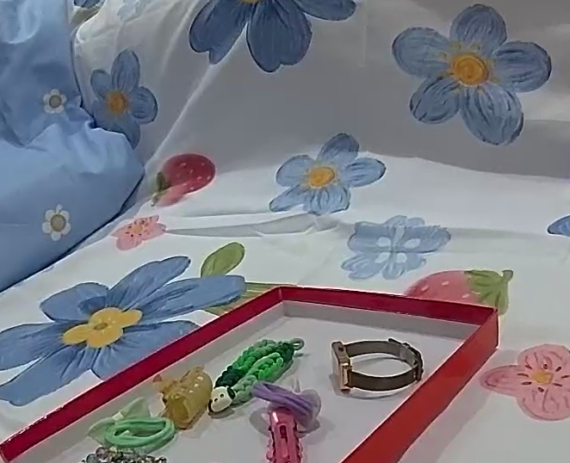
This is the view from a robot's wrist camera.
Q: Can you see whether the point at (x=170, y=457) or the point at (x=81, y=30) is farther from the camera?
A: point at (x=81, y=30)
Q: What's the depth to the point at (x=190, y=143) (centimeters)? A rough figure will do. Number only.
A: 79
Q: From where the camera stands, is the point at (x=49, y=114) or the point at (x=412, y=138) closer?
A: point at (x=412, y=138)
